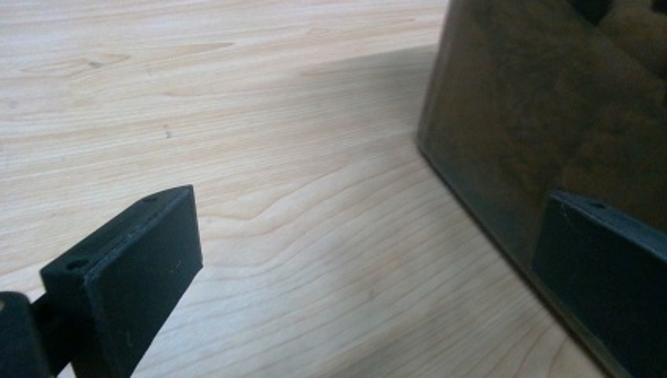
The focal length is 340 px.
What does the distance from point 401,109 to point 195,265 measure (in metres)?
0.18

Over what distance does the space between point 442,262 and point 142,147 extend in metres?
0.17

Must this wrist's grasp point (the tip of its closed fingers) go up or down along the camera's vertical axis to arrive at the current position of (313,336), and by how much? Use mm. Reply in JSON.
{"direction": "down", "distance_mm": 51}

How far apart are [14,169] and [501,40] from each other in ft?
0.76

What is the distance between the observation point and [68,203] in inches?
6.30

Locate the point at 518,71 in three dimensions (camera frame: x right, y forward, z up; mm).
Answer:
(74, 136, 47)

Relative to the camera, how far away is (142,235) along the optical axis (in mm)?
68

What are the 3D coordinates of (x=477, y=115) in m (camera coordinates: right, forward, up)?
(0.067, 0.159, 0.034)

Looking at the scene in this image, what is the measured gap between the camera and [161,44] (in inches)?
9.96

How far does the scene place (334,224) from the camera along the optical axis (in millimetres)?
169

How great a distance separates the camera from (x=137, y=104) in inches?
8.22

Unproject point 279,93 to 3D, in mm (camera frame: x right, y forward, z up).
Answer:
(-37, 230, 64)

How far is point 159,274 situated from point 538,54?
0.14 metres

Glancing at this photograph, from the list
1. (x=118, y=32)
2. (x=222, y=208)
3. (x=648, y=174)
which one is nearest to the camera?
(x=648, y=174)

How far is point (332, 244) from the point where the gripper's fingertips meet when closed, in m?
0.05

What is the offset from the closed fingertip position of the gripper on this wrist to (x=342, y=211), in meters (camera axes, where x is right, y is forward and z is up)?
(-0.005, 0.061, -0.004)

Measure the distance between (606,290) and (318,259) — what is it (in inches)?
4.23

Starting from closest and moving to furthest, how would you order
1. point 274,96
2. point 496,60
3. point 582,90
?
point 582,90 → point 496,60 → point 274,96

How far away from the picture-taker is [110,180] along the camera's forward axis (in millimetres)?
171

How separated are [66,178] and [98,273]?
0.15 metres

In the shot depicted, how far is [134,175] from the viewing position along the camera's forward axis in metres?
0.17

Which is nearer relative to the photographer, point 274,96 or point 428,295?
point 428,295

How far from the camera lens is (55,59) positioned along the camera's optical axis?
0.750ft

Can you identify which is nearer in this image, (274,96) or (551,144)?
(551,144)

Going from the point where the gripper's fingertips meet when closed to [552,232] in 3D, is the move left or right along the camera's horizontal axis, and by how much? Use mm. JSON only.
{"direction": "right", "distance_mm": 43}

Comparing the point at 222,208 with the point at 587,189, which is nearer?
the point at 587,189

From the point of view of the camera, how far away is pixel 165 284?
0.08 m
